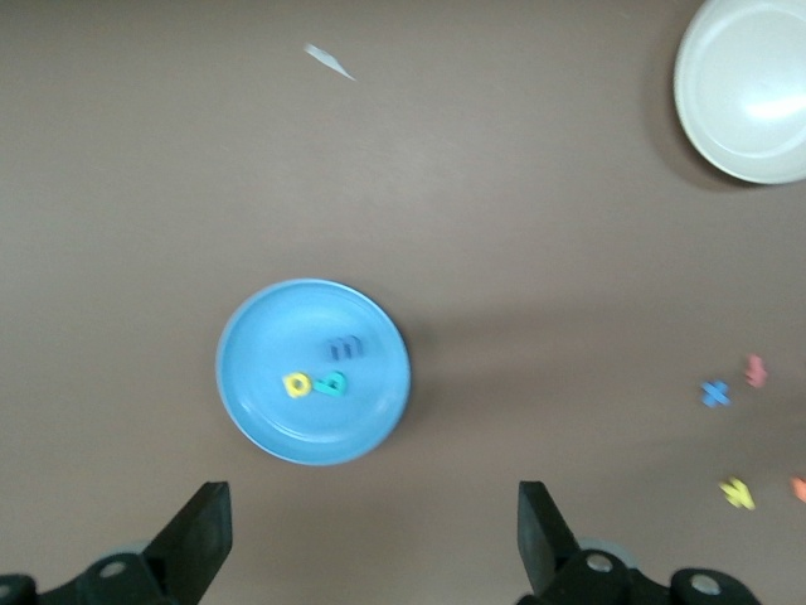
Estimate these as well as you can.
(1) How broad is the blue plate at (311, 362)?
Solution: around 200 mm
